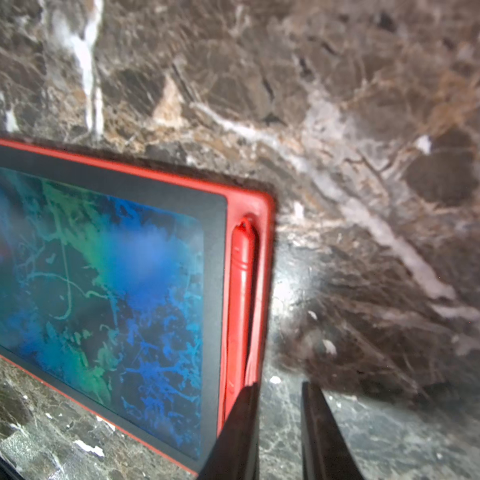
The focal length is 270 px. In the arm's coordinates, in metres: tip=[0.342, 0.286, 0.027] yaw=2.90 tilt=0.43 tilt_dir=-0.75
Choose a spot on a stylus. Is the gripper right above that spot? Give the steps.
Stylus: pixel (243, 291)
Where the gripper would land: (287, 377)
Offset right in the image ~ -0.014 m
Offset up in the image ~ 0.035 m
Image right, in the arm's axes = (cos(yaw), sin(yaw)) = (cos(2.90), sin(2.90)) = (-0.971, 0.239)
Image up, in the arm's axes = (-sin(yaw), cos(yaw)) = (-0.239, -0.971)
Move = offset right * image right + offset up * image up = -0.014 * (-0.971, 0.239) + 0.035 * (-0.239, -0.971) = (0.005, -0.037) m
Goal = tip + move = (0.342, 0.286) + (0.005, -0.037) = (0.347, 0.249) m
Length of the move = sqrt(0.005**2 + (-0.037)**2) = 0.037 m
Lined up (within 0.02 m)? 0.037 >= 0.02, so no
